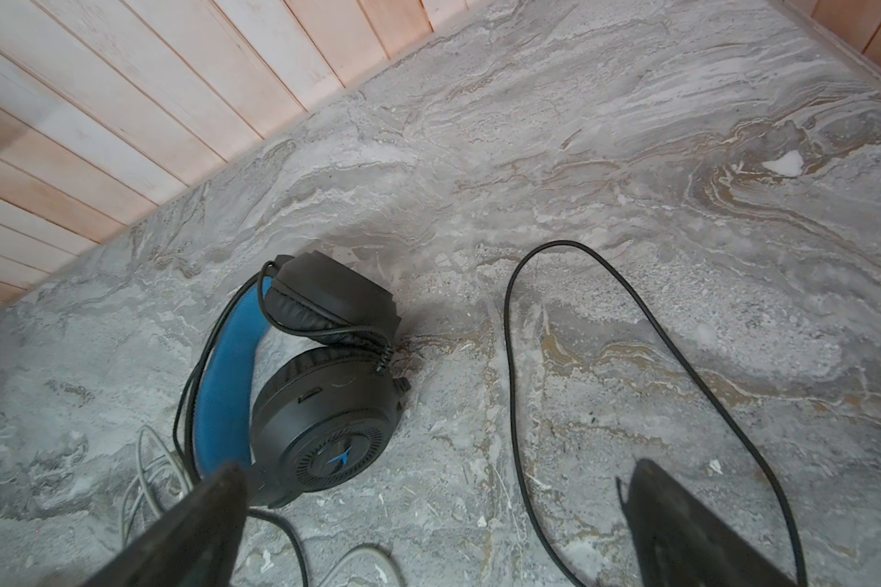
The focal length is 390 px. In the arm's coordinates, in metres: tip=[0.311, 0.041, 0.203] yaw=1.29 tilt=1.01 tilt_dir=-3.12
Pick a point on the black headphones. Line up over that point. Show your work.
Black headphones: at (320, 395)
Where the gripper would land: (554, 474)
Error right in the picture ≈ -0.116 m
Error up in the picture ≈ 0.041 m
Picture right, in the arm's axes = (cos(yaw), sin(yaw)) = (cos(1.29), sin(1.29)) = (0.277, 0.961)
Picture up, in the arm's axes = (-sin(yaw), cos(yaw)) = (-0.961, 0.277)
Move = error right × picture right + error up × picture up = -0.116 × (0.277, 0.961) + 0.041 × (-0.961, 0.277) = (-0.072, -0.100) m
Target = tip + move = (0.311, 0.041) + (-0.072, -0.100) = (0.239, -0.059) m
Distance to move = √((-0.072)² + (-0.100)²) = 0.123 m
Lined up already (within 0.02 m)? 0.123 ≥ 0.02, so no
